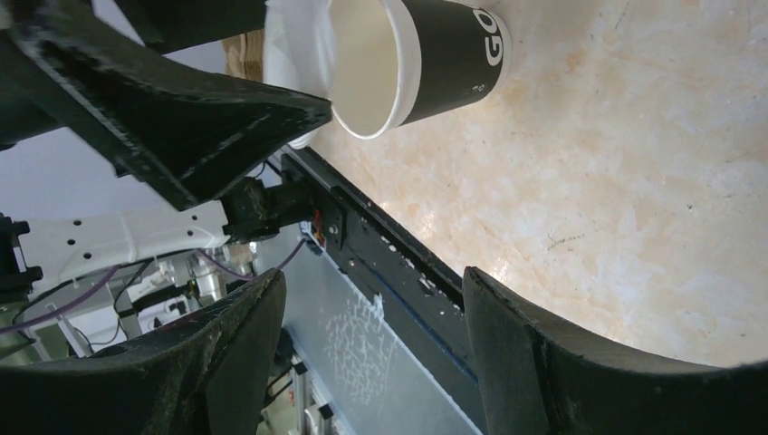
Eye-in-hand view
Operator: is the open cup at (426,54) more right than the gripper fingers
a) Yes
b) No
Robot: a
